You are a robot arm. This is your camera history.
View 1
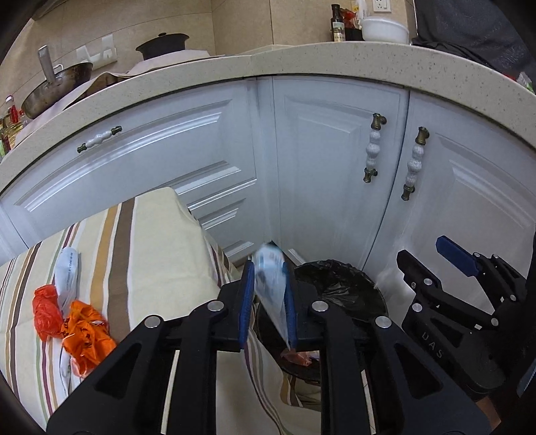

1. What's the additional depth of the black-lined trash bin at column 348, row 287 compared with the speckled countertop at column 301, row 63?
5.6 in
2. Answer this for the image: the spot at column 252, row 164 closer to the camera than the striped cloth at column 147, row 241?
no
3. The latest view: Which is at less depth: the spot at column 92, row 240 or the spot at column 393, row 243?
the spot at column 92, row 240
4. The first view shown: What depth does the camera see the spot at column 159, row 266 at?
7.7 in
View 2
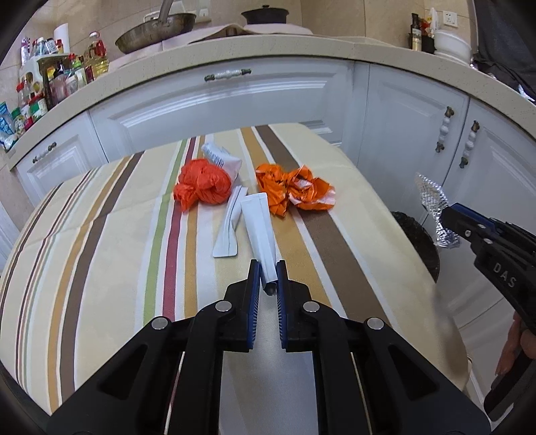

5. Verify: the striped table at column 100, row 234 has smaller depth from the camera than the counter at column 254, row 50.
yes
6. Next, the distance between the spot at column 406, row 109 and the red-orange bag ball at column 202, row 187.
21.6 in
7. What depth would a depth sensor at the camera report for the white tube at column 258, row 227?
5.9 in
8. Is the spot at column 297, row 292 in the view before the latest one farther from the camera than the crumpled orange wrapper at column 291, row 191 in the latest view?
no
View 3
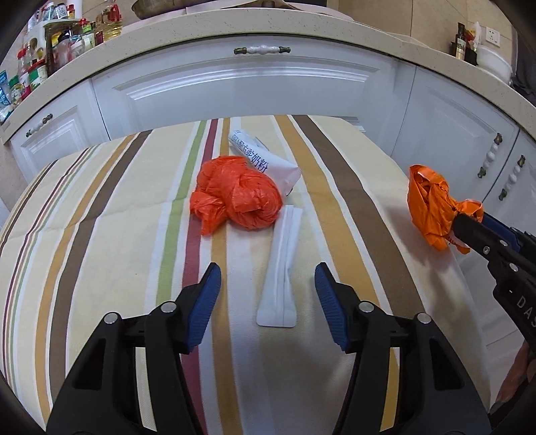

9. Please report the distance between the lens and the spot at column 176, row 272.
5.3 in
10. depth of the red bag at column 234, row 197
5.3 in
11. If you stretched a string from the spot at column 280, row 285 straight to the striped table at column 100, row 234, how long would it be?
7.1 in
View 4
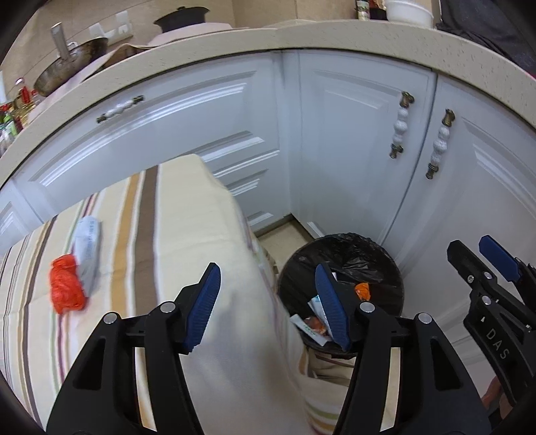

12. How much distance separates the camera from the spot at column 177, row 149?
18.2 in
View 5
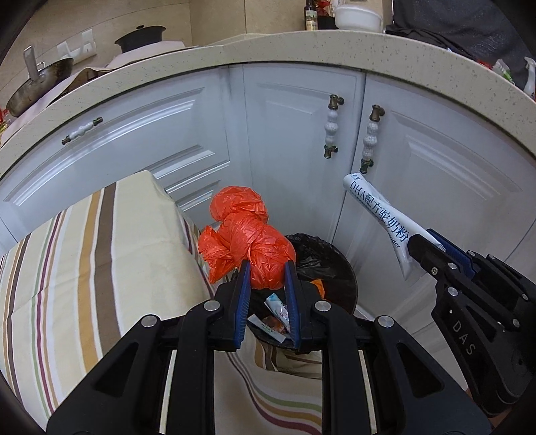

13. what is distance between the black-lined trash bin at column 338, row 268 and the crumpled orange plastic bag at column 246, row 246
15.6 in
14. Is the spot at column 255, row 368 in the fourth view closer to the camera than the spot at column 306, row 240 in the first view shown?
yes
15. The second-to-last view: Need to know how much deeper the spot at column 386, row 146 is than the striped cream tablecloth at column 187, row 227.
4.4 in
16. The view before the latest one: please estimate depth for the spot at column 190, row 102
16.0 in
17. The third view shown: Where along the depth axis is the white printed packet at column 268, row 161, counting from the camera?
6.8 in
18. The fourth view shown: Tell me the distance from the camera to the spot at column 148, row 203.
9.8 in
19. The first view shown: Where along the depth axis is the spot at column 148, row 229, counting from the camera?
9.6 in
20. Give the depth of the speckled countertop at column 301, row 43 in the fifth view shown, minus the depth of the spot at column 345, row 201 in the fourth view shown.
-10.3 in
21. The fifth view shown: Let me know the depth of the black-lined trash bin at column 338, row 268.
18.1 in
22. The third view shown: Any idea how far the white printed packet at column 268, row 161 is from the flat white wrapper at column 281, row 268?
3.6 in
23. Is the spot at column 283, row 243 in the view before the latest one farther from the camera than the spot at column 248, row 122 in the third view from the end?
yes
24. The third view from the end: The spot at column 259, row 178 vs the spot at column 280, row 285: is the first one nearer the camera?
no
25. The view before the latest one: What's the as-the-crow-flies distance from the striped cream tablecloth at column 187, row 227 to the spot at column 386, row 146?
13.9 in
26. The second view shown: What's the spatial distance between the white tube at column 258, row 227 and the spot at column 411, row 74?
21.8 in
